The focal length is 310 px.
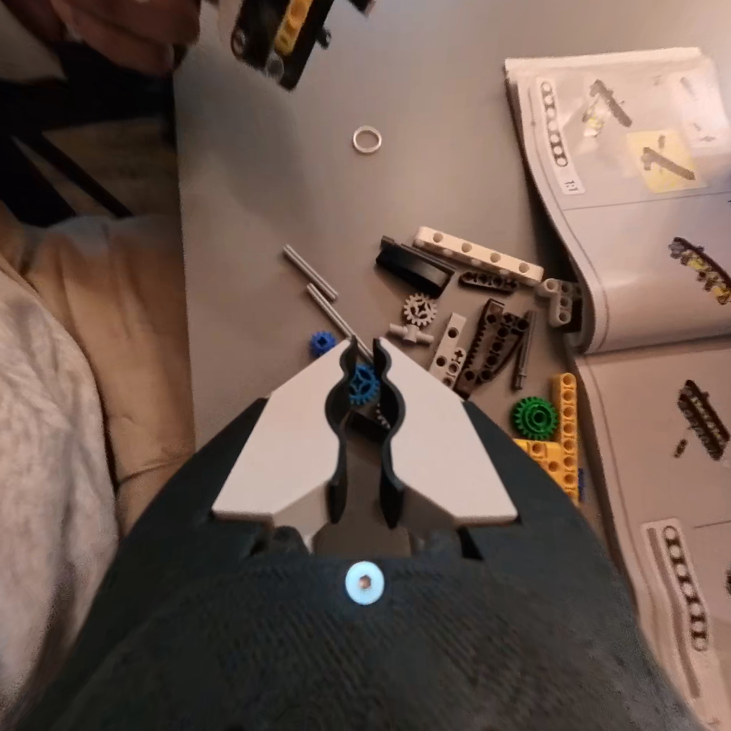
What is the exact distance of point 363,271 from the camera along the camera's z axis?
170mm

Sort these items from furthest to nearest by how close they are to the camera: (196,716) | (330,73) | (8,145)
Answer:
(8,145) > (330,73) > (196,716)

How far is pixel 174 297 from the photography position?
0.687ft

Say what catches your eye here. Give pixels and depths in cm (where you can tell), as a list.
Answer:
- short grey axle (308, 271): 16.5 cm
- green gear (534, 418): 15.7 cm
- open booklet (638, 236): 15.8 cm
- long grey axle (329, 313): 16.3 cm
- small blue gear (322, 342)
- white ring (367, 139)

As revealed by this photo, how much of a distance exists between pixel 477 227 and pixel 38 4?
0.237 m

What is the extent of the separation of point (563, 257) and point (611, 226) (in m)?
0.024

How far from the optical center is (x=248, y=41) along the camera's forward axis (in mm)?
94

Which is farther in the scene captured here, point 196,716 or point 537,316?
point 537,316

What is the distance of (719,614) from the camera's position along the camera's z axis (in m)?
0.144

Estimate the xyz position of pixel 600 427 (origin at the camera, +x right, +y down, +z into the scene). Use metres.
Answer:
(0.117, 0.031, 0.155)

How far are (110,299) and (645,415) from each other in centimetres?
32.1

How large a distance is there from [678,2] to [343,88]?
22.8 centimetres

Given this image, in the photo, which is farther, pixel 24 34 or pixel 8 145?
pixel 8 145

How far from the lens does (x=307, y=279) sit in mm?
168

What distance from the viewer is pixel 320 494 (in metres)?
0.068

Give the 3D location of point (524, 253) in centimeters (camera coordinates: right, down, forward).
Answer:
(8.9, -6.3, 17.4)

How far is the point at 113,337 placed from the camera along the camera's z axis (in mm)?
195

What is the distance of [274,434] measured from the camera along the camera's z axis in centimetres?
8.2
